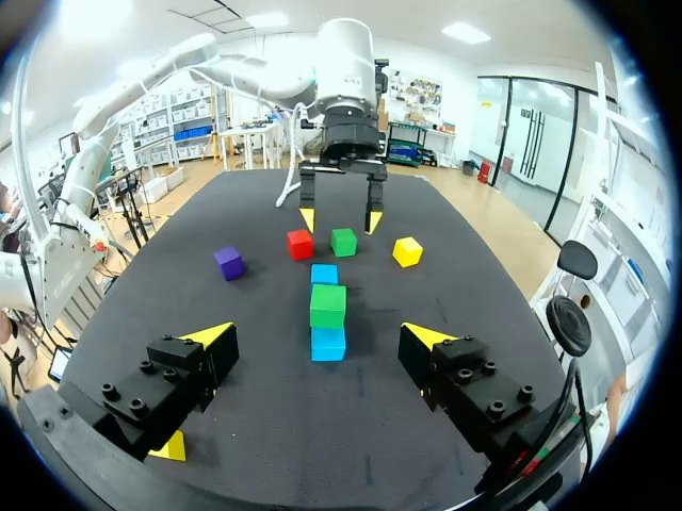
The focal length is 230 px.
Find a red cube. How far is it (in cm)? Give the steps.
Pixel: (299, 240)
Edges: (299, 231), (302, 259)
Size in the image = sqrt((302 - 299)**2 + (259 - 231)**2) = 28 px
Actual size ~ 4.0 cm
Distance = focal length * actual size / size in the image = 230 * 4.0 / 28 = 32.9 cm
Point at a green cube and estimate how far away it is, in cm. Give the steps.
Pixel: (327, 300)
Edges: (328, 285), (328, 328)
Size in the image = 328 - 285 = 43 px
Actual size ~ 3.9 cm
Distance = focal length * actual size / size in the image = 230 * 3.9 / 43 = 20.9 cm
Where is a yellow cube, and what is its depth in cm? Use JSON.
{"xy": [408, 250], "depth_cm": 30.6}
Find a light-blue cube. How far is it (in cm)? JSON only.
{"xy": [327, 341], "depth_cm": 18.9}
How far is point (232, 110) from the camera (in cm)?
338.8
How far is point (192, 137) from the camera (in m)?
3.420
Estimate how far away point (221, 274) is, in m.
0.291
